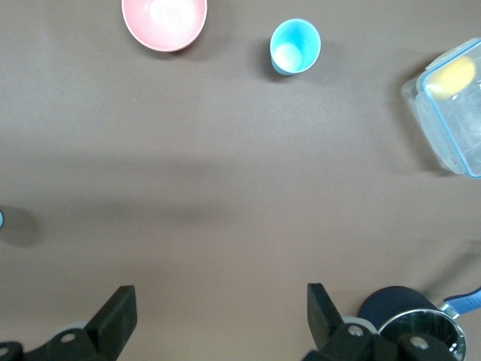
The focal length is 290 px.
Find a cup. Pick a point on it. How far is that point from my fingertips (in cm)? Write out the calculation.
Where the fingertips would meet: pixel (223, 287), depth ≈ 16.4 cm
Cup: pixel (296, 39), depth ≈ 47.1 cm
Ahead = object depth - fingertip depth = 47.1 - 16.4 = 30.7 cm
Right of the fingertips ≈ 9.9 cm
Down from the fingertips ≈ -29.1 cm
Straight-line distance = √(ahead² + right² + down²) = √(30.7² + 9.9² + (-29.1)²) = 43.4 cm
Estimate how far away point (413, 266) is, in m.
0.576
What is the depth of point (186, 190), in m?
0.555
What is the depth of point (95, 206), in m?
0.562
